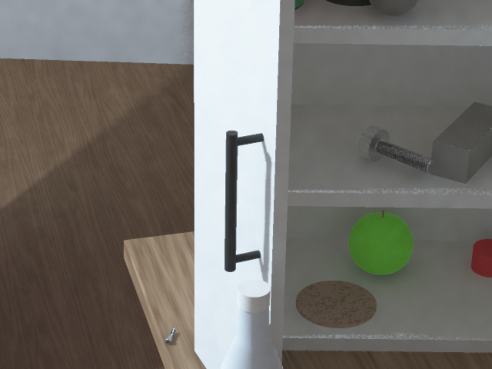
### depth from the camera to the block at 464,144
1.50m

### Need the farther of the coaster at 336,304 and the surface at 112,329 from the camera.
the surface at 112,329

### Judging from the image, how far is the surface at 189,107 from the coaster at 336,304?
2.47m

